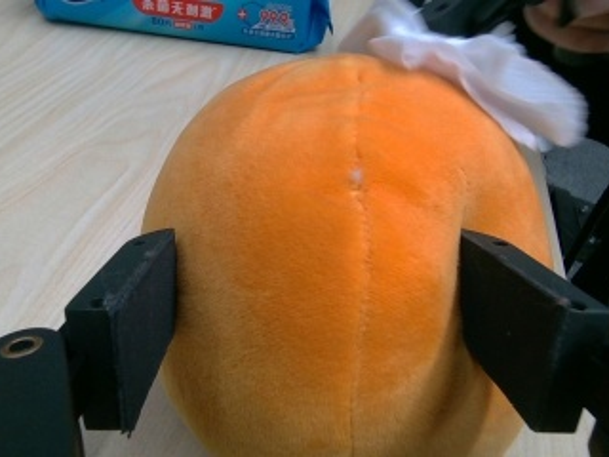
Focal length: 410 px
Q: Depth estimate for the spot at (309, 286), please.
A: 8 centimetres.
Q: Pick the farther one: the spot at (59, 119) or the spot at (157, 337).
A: That's the spot at (59, 119).
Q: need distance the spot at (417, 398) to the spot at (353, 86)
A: Roughly 7 centimetres.
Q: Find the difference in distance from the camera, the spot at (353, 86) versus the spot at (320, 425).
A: 2 centimetres behind.
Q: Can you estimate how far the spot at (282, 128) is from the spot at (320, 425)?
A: About 6 centimetres, straight-line.
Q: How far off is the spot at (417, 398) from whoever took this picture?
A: 8 centimetres, roughly.
